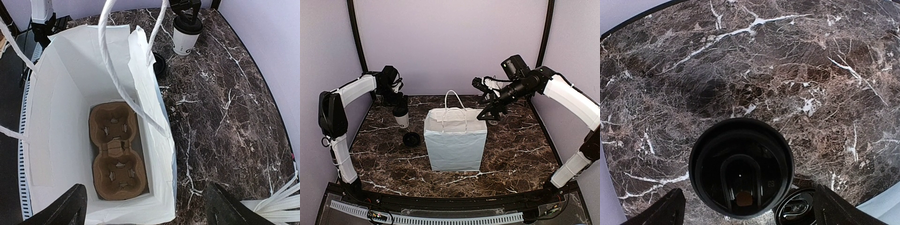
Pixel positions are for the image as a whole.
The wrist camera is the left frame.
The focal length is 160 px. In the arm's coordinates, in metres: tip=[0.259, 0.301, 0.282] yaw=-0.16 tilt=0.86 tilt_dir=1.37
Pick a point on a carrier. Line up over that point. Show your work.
Carrier: pixel (115, 150)
Going straight down, the gripper lands at: (141, 183)
Gap right in the image ≈ -0.056 m
Gap up in the image ≈ 0.069 m
Image right, in the arm's axes = (cos(yaw), sin(yaw)) = (cos(-0.16), sin(-0.16)) = (0.987, -0.159)
Image up, in the arm's axes = (-sin(yaw), cos(yaw)) = (0.159, 0.987)
Move = gap right × image right + gap up × image up = -0.056 × (0.987, -0.159) + 0.069 × (0.159, 0.987) = (-0.044, 0.077) m
Target = tip + move = (0.259, 0.301) + (-0.044, 0.077) = (0.215, 0.378) m
Length of the move = √((-0.044)² + 0.077²) = 0.089 m
Lined up before the move (within 0.02 m)? 0.089 ≥ 0.02, so no
